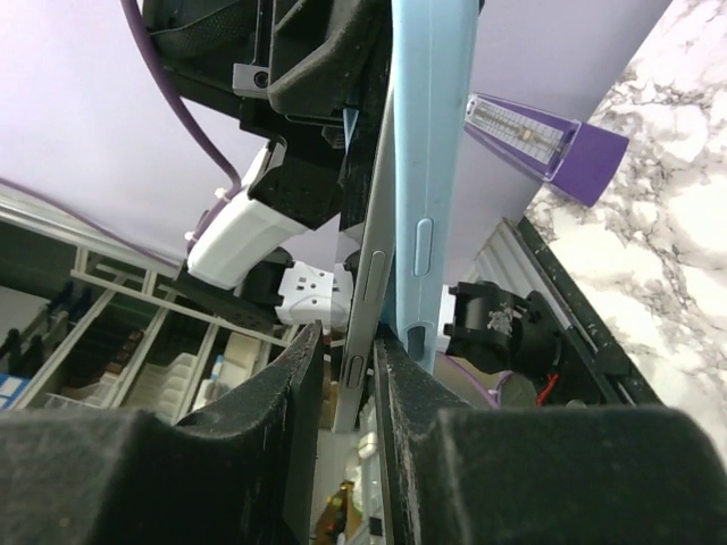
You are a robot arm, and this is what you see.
<question>the depth at the surface at (26, 19)? Tell me briefly.</question>
<answer>About 55.0 centimetres from the camera.</answer>
<question>the depth at the surface at (40, 127)? Tell me briefly.</question>
<answer>About 62.5 centimetres from the camera.</answer>
<question>the depth at the surface at (147, 201)? Tell me briefly.</question>
<answer>About 69.4 centimetres from the camera.</answer>
<question>the depth at the surface at (256, 294)? Tell me briefly.</question>
<answer>About 48.3 centimetres from the camera.</answer>
